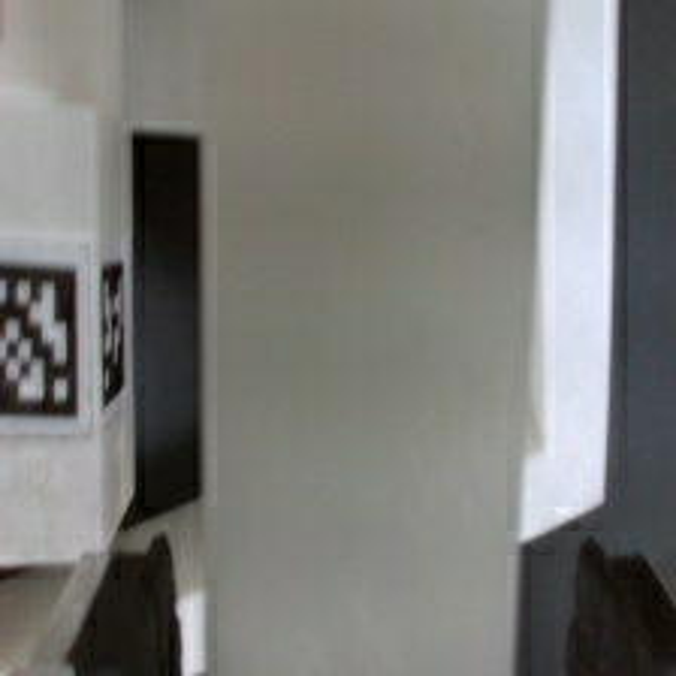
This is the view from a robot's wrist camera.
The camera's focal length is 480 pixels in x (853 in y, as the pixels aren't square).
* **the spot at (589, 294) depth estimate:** 14 cm
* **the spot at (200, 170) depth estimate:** 14 cm
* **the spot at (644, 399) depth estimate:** 18 cm
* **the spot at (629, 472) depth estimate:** 19 cm
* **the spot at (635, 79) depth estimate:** 15 cm
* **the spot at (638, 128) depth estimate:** 16 cm
